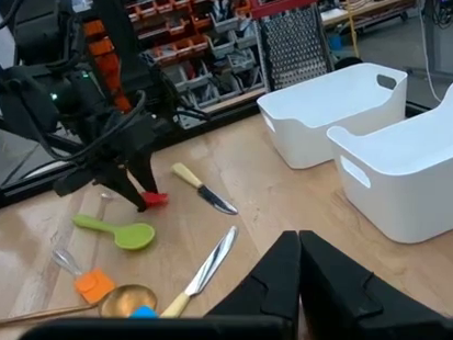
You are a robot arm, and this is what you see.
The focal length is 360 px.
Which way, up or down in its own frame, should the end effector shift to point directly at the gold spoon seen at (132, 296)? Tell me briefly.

Shift down.

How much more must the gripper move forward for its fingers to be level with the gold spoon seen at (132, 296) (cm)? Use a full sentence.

Only counting the approach direction, the gold spoon seen at (132, 296) is forward of the fingertip plane by 19.7 cm.

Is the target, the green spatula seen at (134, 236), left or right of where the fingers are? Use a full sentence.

With the gripper as reference, the green spatula seen at (134, 236) sits to the left.

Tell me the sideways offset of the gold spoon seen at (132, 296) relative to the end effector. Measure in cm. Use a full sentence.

Measured left/right from the fingertips, the gold spoon seen at (132, 296) sits 14.1 cm left.

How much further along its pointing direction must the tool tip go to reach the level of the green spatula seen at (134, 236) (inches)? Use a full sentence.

The axial distance from the jaws to the green spatula seen at (134, 236) is 11.7 in.

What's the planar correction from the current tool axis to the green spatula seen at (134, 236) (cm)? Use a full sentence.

It's 17.1 cm left and 16.1 cm down in the gripper's frame.

